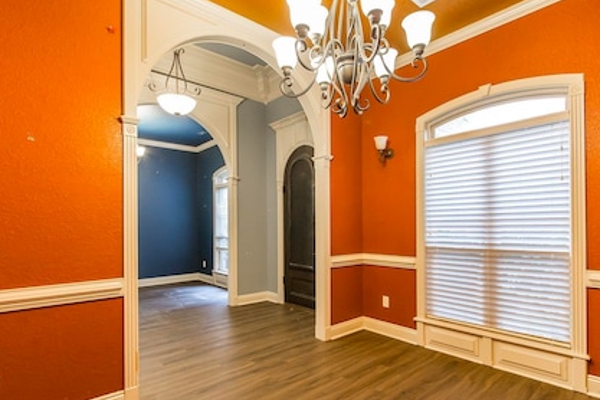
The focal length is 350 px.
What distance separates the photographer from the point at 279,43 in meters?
2.05

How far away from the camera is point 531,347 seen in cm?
263

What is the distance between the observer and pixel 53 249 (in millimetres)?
2144

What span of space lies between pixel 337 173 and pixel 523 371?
8.09ft

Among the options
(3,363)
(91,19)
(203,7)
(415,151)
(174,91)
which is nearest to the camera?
(3,363)

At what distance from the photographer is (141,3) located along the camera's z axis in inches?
103

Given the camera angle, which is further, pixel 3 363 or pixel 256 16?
pixel 256 16

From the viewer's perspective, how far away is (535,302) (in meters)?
2.66

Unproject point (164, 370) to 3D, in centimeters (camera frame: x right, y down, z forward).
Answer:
(-115, 147, 293)

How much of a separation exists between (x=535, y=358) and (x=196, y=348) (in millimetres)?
3014

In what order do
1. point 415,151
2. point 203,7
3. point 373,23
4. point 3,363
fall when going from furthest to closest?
point 415,151, point 203,7, point 3,363, point 373,23

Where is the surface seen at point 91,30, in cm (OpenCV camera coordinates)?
(-133, -107, 239)

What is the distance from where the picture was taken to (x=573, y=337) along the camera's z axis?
243cm

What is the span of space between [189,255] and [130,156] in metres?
5.82

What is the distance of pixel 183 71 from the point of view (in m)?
4.80

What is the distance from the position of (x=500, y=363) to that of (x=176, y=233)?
669 cm

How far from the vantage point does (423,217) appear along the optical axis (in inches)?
135

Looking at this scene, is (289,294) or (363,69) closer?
(363,69)

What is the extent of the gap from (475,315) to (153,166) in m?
6.81

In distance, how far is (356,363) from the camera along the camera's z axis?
2.98m

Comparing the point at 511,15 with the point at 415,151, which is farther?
the point at 415,151

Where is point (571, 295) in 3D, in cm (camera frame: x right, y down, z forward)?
(201, 71, 246)

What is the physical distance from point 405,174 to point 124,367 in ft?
9.77
